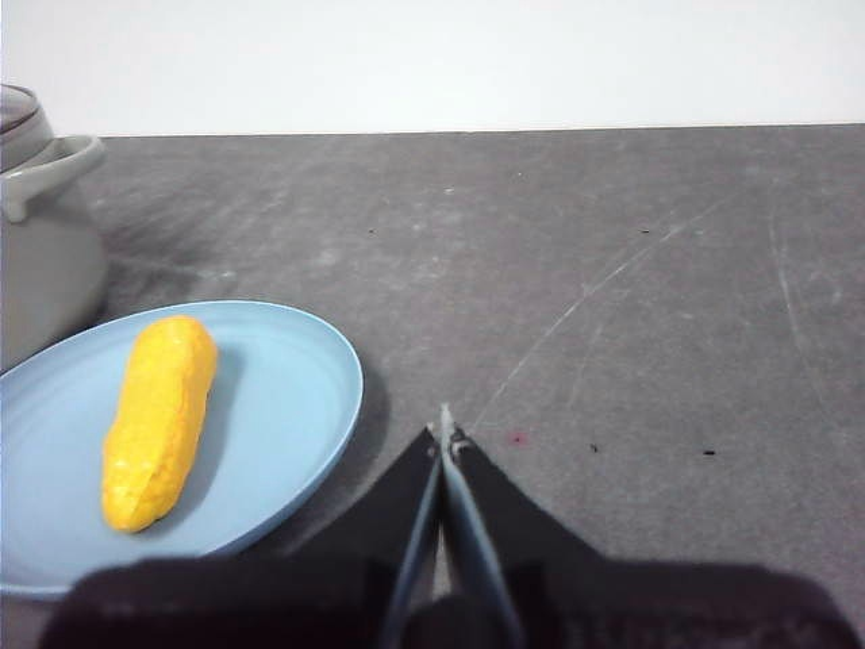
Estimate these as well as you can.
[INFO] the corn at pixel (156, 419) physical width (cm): 3.8
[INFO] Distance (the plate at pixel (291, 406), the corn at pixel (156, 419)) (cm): 6.9
